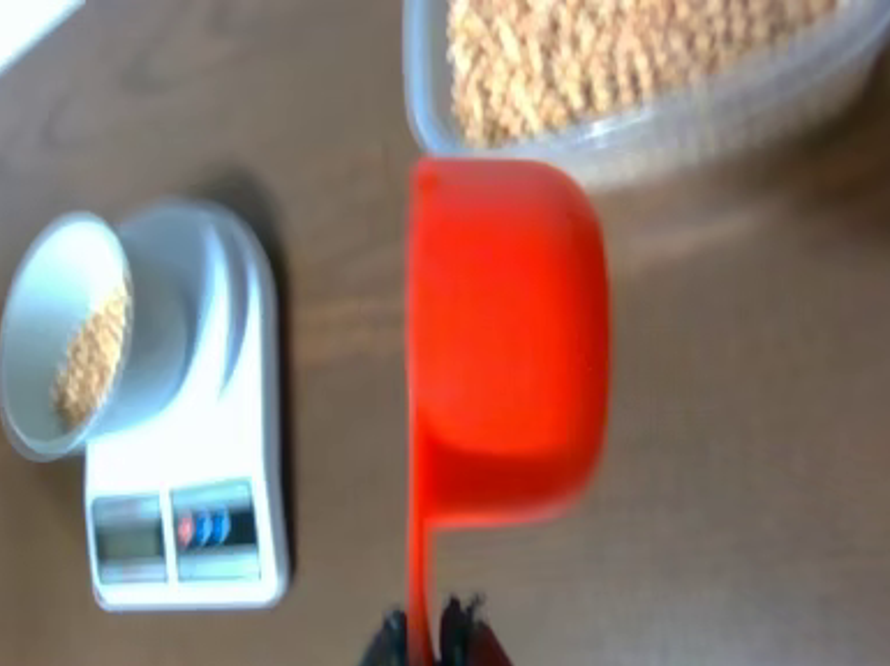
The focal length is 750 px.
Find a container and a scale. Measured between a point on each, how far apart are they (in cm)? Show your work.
Container: pixel (77, 267), depth ≈ 41.2 cm
Scale: pixel (183, 507), depth ≈ 40.2 cm
Difference in the image plane ≈ 14.5 cm
Depth difference = 41.2 − 40.2 = 1.0 cm
Straight-line distance = √(difference in the image plane² + depth difference²) = √(14.5² + 1.0²) = 14.5 cm
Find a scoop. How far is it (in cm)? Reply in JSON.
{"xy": [507, 267], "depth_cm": 10.3}
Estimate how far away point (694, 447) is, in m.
0.272
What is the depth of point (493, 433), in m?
0.104
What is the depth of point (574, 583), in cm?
29.2
